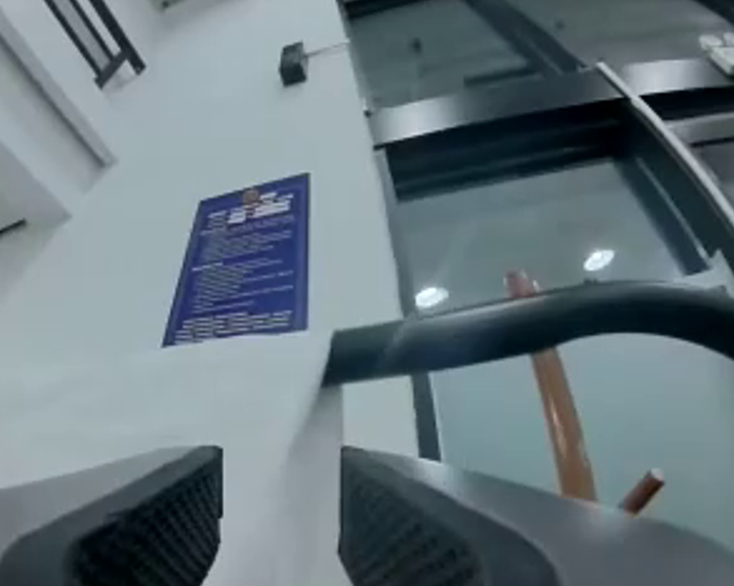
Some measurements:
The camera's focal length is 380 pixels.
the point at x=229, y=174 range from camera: 928 millimetres
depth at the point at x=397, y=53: 2095 millimetres
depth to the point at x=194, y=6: 2314 millimetres
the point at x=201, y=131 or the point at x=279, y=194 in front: the point at x=279, y=194
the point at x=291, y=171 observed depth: 872 millimetres
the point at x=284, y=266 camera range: 709 millimetres
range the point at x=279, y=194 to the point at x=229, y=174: 208 millimetres
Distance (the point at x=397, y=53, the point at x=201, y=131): 1541 millimetres
